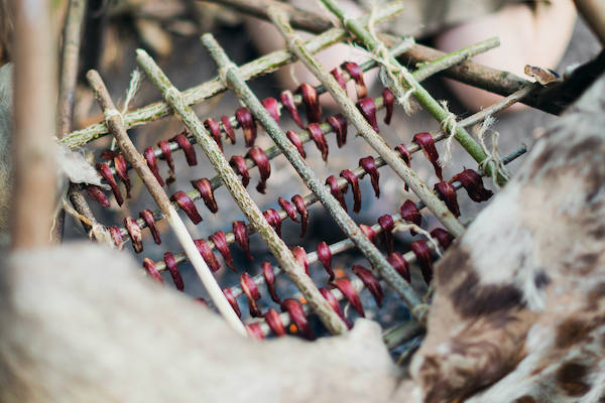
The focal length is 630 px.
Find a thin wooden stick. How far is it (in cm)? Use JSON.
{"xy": [330, 129], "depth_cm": 72.6}
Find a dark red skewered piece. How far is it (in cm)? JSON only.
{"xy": [429, 151], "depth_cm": 68.9}
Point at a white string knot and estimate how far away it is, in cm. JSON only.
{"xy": [493, 151], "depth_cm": 61.5}
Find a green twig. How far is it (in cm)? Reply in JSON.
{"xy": [311, 175], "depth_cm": 64.8}
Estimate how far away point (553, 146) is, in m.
0.507
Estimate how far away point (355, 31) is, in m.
0.765
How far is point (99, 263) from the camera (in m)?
0.445
